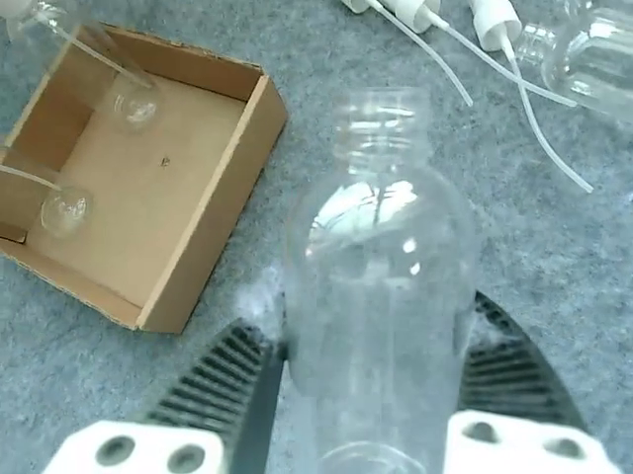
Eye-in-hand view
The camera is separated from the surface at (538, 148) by 10 in.
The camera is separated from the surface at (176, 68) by 12 in.
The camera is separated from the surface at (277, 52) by 12 in.
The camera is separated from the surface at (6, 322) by 12 in.
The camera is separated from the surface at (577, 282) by 9 in.
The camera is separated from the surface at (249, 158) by 10 in.
